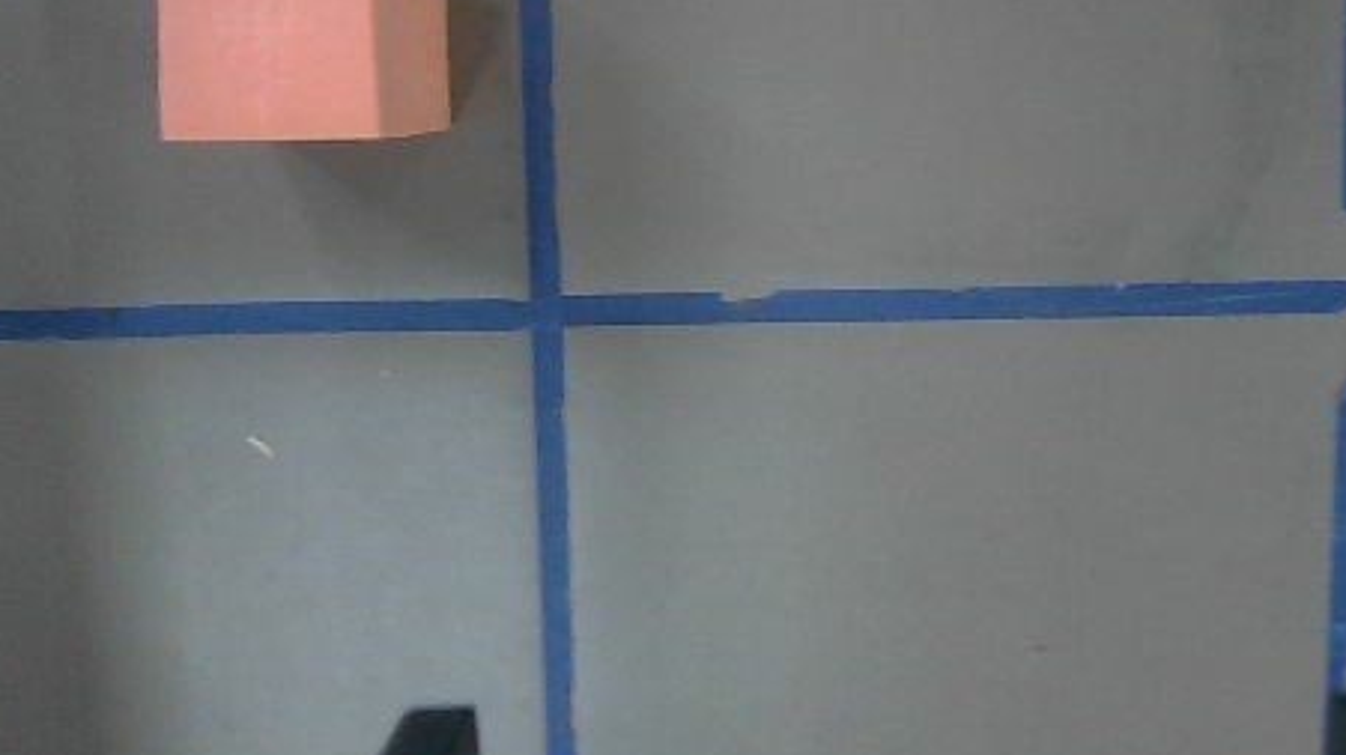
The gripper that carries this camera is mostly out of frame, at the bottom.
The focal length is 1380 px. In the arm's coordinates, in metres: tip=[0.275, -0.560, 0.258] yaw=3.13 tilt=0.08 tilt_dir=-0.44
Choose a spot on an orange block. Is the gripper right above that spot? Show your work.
Orange block: pixel (302, 4)
Spot straight below the gripper: (895, 362)
Offset right in the picture ~ -0.152 m
Offset up in the picture ~ 0.106 m
Picture right, in the arm's axes = (cos(yaw), sin(yaw)) = (cos(3.13), sin(3.13)) = (-1.000, 0.012)
Picture up, in the arm's axes = (-sin(yaw), cos(yaw)) = (-0.012, -1.000)
Move = offset right * picture right + offset up * picture up = -0.152 * (-1.000, 0.012) + 0.106 * (-0.012, -1.000) = (0.151, -0.108) m
New position = tip + move = (0.275, -0.560) + (0.151, -0.108) = (0.426, -0.668) m
Length of the move = sqrt(0.151**2 + (-0.108)**2) = 0.186 m
Lined up (within 0.02 m)? 0.186 >= 0.02, so no
